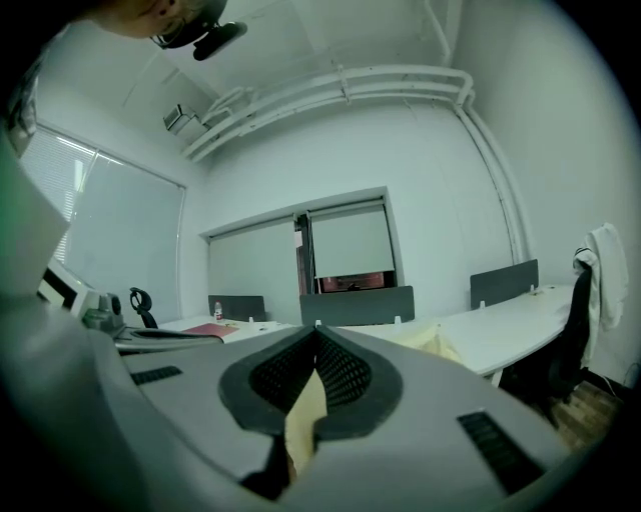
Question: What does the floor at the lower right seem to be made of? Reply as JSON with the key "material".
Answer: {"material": "wood or wood-look planks"}

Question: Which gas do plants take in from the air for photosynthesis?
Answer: Carbon dioxide

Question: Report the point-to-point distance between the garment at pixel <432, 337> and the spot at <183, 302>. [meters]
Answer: 2.1

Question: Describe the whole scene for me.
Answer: A wide, curved view shows a white room with white desks, dark grey desk dividers and windows with blinds or shades. White pipes run high along the walls, and a white garment hangs over a dark chair on the right. A grey gripper with black, textured fingers fills the foreground, and part of a person's head shows at the top left.

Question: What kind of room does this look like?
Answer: An office with white walls

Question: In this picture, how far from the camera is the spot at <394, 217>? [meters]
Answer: 1.0

